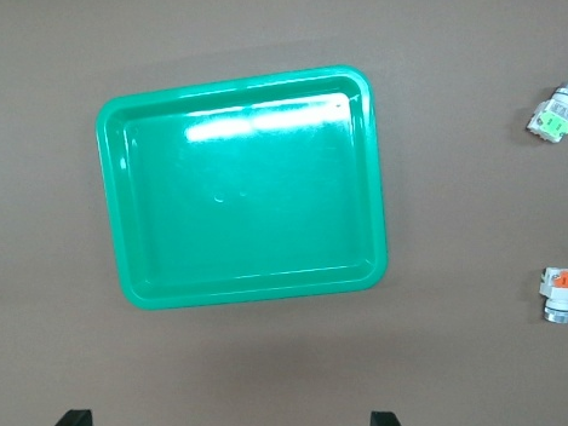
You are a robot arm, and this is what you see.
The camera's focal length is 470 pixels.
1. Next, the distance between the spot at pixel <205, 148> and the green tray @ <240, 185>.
Approximately 64 millimetres.
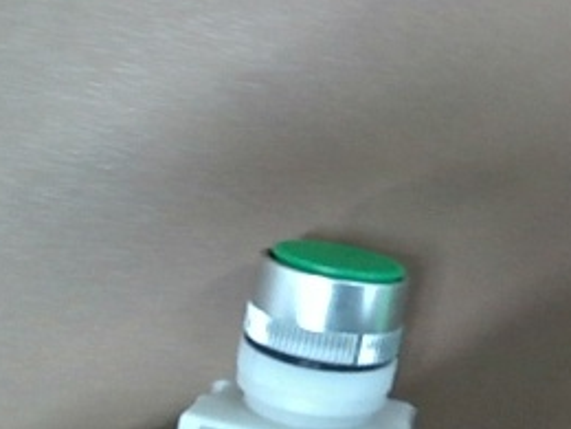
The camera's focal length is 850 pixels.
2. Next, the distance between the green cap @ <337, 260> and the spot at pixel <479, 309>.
Approximately 34 millimetres.
